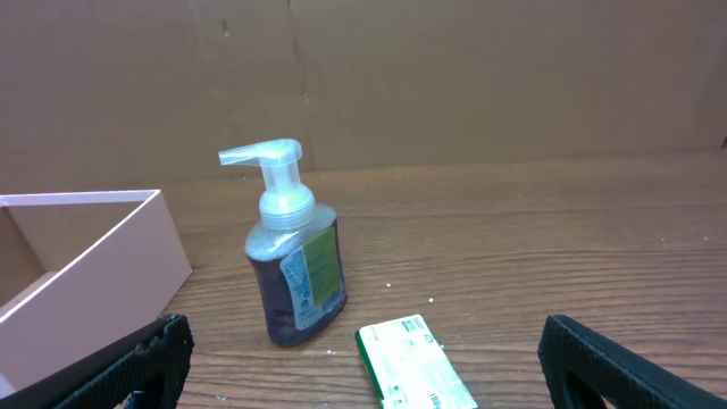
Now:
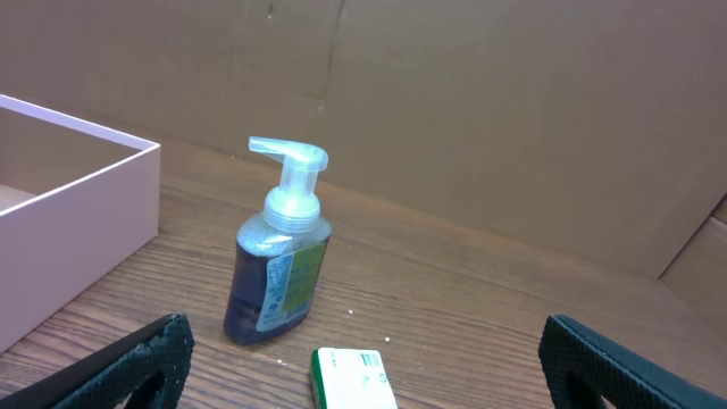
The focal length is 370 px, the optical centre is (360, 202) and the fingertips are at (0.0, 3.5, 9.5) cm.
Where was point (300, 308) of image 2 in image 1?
[334, 296]
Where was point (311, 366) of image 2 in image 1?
[358, 347]
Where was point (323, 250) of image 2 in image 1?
[334, 235]
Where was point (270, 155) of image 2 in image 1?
[245, 162]
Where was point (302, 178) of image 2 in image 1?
[284, 173]
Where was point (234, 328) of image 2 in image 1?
[278, 334]
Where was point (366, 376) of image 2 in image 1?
[411, 341]
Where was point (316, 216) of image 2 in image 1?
[311, 204]
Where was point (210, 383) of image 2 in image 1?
[269, 390]
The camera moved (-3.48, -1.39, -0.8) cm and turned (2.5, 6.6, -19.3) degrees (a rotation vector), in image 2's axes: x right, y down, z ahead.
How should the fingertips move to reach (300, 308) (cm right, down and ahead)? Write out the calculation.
In image 1: (334, 296)
Lens distortion: small
With the camera's turn undone = (334, 296) rotated by (-2.5, -6.6, 19.3) degrees = (257, 294)
Shift in x = 257 − 300 = -43 px
Pixels from centre = 257 − 360 = -103 px
Depth = (focal length × move right − pixels from centre × move ahead) ÷ shift = (370 × (-3.48) − (-103) × (-0.8)) ÷ (-43) = (-1287.6 − 82.4) ÷ (-43) = -1370 ÷ (-43) = 31.9 cm
Right of the camera = (x − centre x) × depth ÷ focal length = (300 − 360) × 31.9 ÷ 370 = -5.2 cm
Down from the camera = (y − centre y) × depth ÷ focal length = (308 − 202) × 31.9 ÷ 370 = 9.1 cm
From the fingertips = (right, down, depth) − fingertips = (-5.2, 9.1, 31.9) − (0.0, 3.5, 9.5) = (-5.2, 5.6, 22.4) cm
Between the fingers? no
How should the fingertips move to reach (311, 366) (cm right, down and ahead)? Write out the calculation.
In image 1: (358, 347)
Lens distortion: small
With the camera's turn undone = (358, 347) rotated by (-2.5, -6.6, 19.3) degrees = (263, 352)
Shift in x = 263 − 311 = -48 px
Pixels from centre = 263 − 360 = -97 px
Depth = (focal length × move right − pixels from centre × move ahead) ÷ shift = (370 × (-3.48) − (-97) × (-0.8)) ÷ (-48) = (-1287.6 − 77.6) ÷ (-48) = -1365.2 ÷ (-48) = 28.4 cm
Right of the camera = (x − centre x) × depth ÷ focal length = (311 − 360) × 28.4 ÷ 370 = -3.8 cm
Down from the camera = (y − centre y) × depth ÷ focal length = (366 − 202) × 28.4 ÷ 370 = 12.6 cm
From the fingertips = (right, down, depth) − fingertips = (-3.8, 12.6, 28.4) − (0.0, 3.5, 9.5) = (-3.8, 9.1, 18.9) cm
Between the fingers? no
